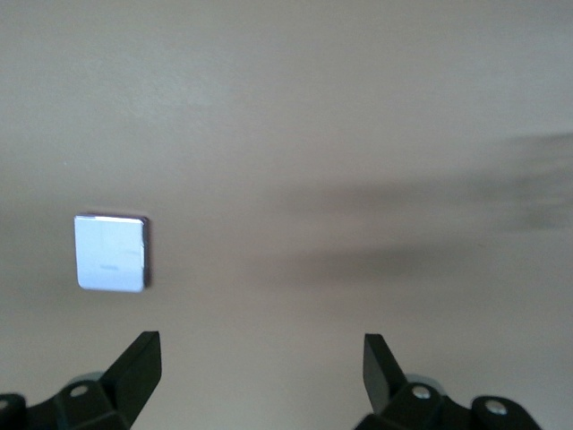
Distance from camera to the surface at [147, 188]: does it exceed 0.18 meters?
Yep.
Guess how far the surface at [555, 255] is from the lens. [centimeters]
About 39.2 centimeters.
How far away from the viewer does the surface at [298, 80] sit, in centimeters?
About 35.3 centimeters.
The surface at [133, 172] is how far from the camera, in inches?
About 14.8 inches.
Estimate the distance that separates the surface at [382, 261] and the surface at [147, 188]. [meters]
About 0.277 meters.
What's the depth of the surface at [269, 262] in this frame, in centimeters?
About 39.9 centimeters.
